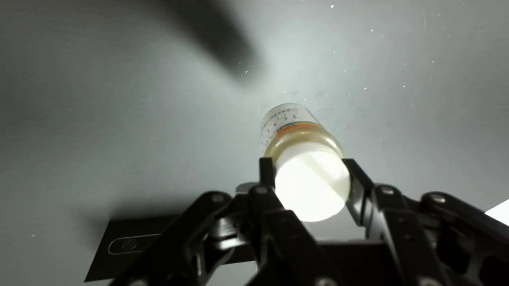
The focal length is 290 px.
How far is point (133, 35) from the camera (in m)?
0.313
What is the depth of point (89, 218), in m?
0.415
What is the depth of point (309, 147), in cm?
15.1
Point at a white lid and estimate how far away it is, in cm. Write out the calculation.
Location: (311, 171)
Endpoints: (312, 142), (312, 221)
Size in pixels = 221 − 142 = 79 px
True size ≈ 4.2 cm
Depth = focal length × true size / size in pixels = 290 × 4.2 / 79 = 15.4 cm
